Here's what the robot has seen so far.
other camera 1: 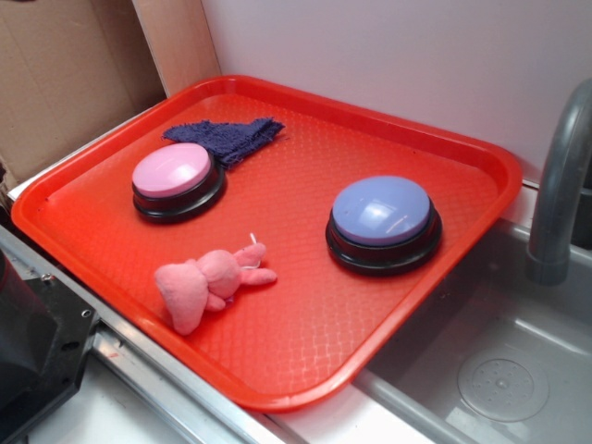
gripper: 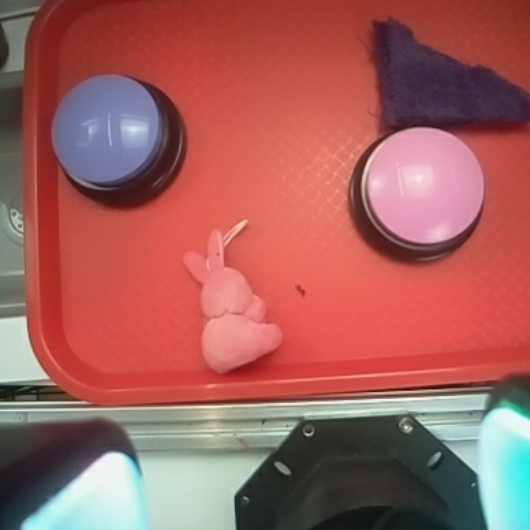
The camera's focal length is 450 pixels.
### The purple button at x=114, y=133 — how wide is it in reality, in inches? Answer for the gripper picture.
3.3 inches.

